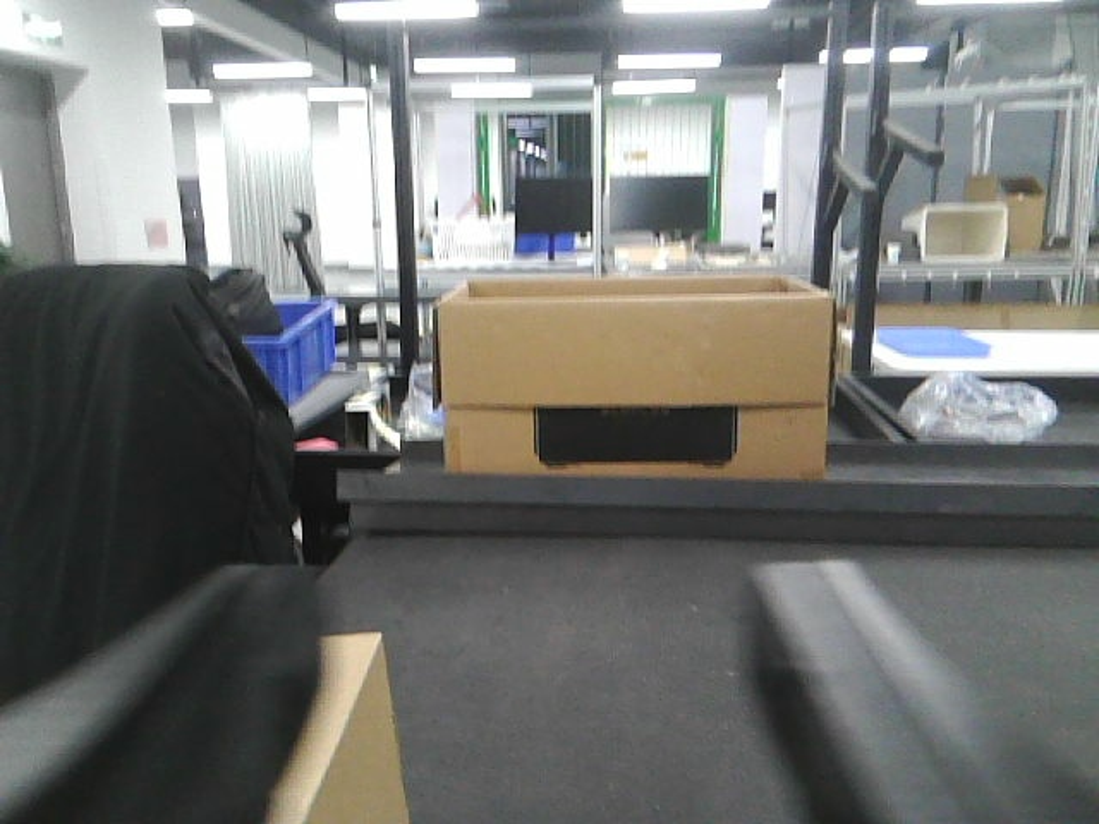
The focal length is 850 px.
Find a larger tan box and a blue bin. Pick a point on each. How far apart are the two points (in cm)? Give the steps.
Larger tan box: pixel (649, 376), depth ~ 98.5 cm
Blue bin: pixel (296, 359), depth ~ 169.4 cm
Difference across the image ~ 59.9 cm
Depth difference = 169.4 - 98.5 = 70.9 cm
Straight-line distance = sqrt(difference across the image**2 + depth difference**2) = sqrt(59.9**2 + 70.9**2) = 92.8 cm
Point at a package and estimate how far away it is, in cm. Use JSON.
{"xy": [955, 404], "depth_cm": 166.8}
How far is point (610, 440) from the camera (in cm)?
101.0
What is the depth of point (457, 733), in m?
0.665
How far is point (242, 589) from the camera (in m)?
0.089
